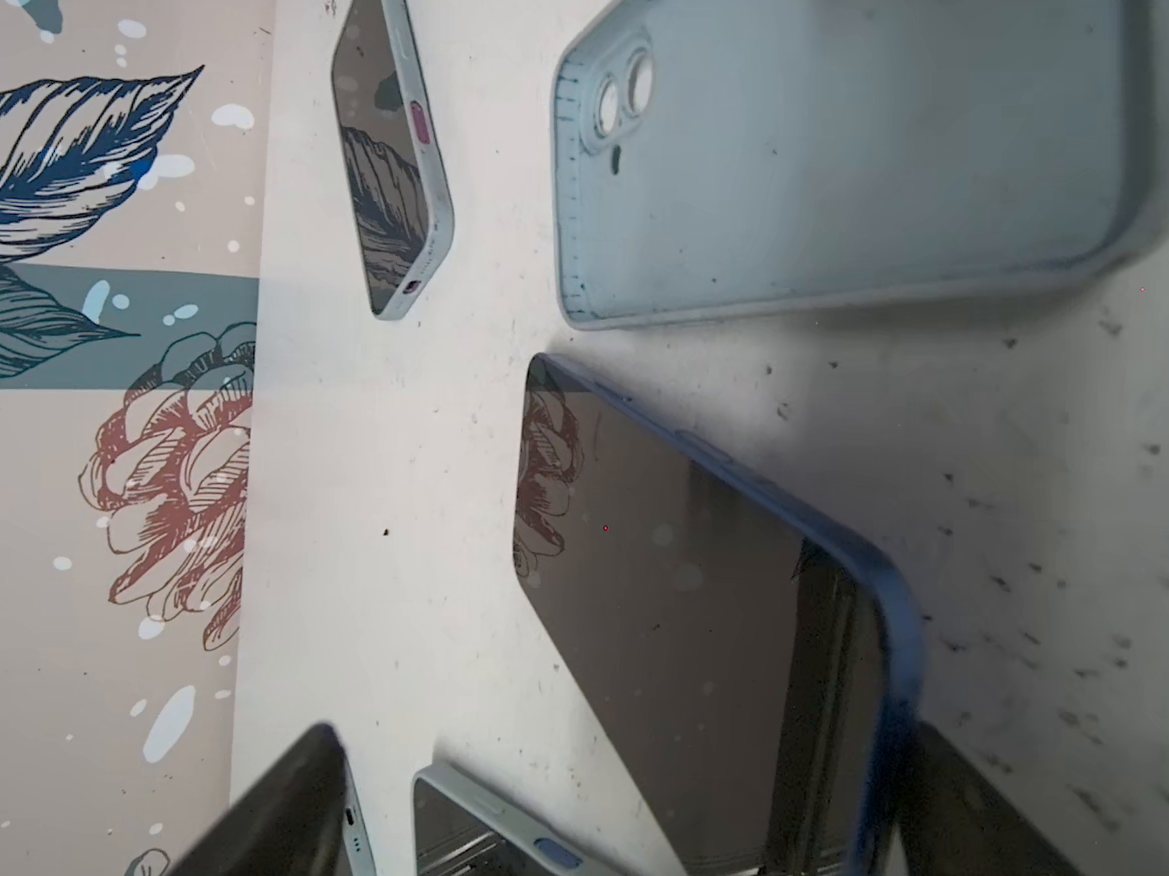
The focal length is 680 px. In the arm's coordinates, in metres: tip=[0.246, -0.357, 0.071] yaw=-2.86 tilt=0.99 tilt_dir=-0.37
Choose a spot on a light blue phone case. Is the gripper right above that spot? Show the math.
Light blue phone case: pixel (920, 123)
Spot straight below the gripper: (771, 688)
Gap right in the picture ≈ 0.020 m
Gap up in the picture ≈ 0.093 m
Picture right, in the arm's axes = (cos(yaw), sin(yaw)) = (cos(-2.86), sin(-2.86)) = (-0.961, -0.278)
Picture up, in the arm's axes = (-sin(yaw), cos(yaw)) = (0.278, -0.961)
Move = gap right * picture right + gap up * picture up = 0.020 * (-0.961, -0.278) + 0.093 * (0.278, -0.961) = (0.007, -0.095) m
Goal = tip + move = (0.246, -0.357) + (0.007, -0.095) = (0.253, -0.452) m
Length of the move = sqrt(0.007^2 + (-0.095)^2) = 0.095 m
Lined up (within 0.02 m)? 0.095 >= 0.02, so no
